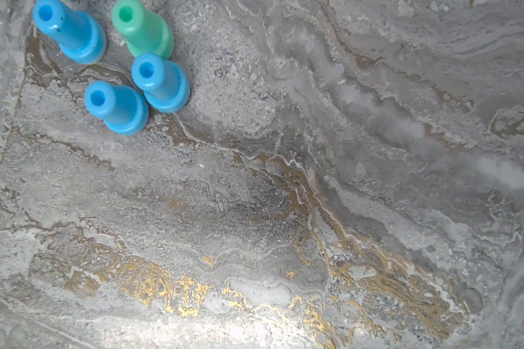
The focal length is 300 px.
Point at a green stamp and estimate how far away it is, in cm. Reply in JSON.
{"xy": [142, 25], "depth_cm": 14.9}
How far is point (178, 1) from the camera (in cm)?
17.8
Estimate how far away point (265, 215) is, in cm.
18.3
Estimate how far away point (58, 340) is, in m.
0.20
